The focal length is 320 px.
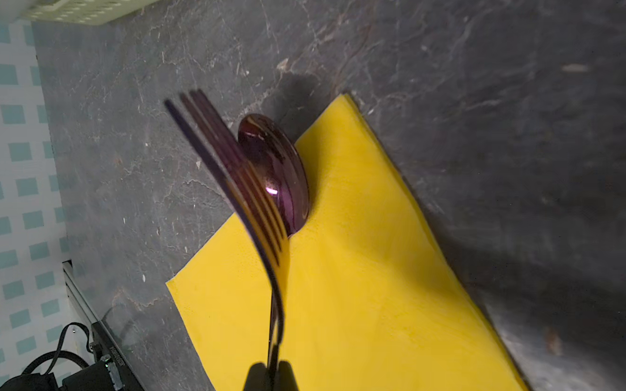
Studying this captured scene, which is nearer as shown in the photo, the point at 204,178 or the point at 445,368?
the point at 445,368

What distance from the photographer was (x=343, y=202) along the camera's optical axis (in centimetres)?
13.0

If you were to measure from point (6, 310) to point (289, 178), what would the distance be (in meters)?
0.72

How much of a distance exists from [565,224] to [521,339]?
35 millimetres

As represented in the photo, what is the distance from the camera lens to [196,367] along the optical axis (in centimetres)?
24.9

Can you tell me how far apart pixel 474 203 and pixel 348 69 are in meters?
0.06

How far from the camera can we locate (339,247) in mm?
135

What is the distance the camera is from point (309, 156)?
0.447 feet

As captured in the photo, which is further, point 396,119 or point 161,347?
point 161,347

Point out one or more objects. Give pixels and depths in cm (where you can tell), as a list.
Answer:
- fork (244,189)
- paper napkin (392,326): 12.6 cm

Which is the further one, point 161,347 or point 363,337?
point 161,347

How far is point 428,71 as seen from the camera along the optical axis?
0.10 meters

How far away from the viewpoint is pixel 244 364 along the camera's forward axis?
7.80 inches

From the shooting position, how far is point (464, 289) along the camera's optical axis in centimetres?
10.9

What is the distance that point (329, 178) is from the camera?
0.433 feet

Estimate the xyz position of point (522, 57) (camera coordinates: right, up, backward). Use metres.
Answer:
(0.053, 0.033, -0.091)

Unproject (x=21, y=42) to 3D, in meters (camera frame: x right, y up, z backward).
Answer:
(-0.489, 0.240, -0.477)

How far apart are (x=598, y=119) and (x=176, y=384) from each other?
33.8cm
